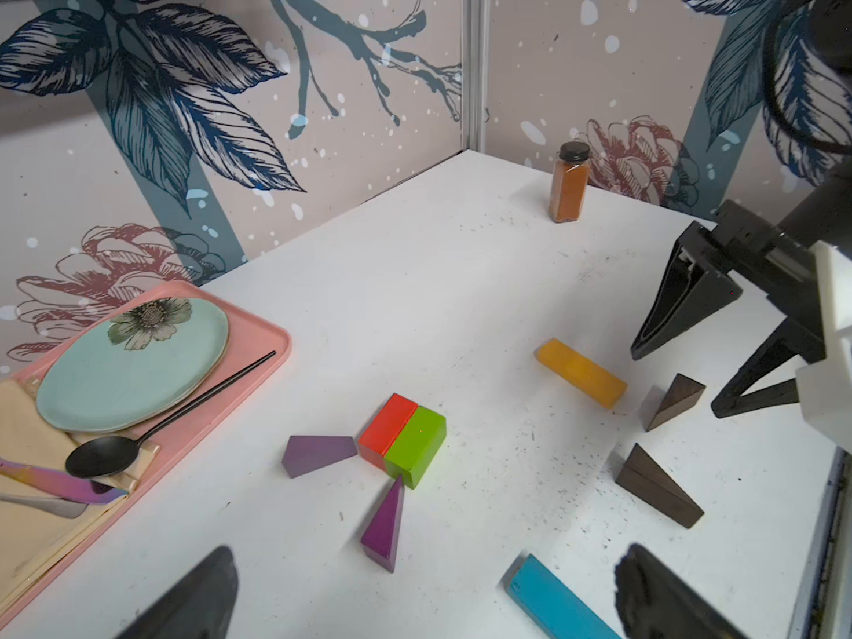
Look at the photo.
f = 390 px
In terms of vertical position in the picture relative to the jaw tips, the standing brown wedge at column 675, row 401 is further up.
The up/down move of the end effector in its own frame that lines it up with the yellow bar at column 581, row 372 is 126 mm down.
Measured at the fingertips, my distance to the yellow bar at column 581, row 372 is 355 mm.
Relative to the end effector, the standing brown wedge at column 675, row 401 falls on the right.
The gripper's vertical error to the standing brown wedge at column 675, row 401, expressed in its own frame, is 123 mm down.
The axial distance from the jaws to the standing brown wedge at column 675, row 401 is 236 mm.
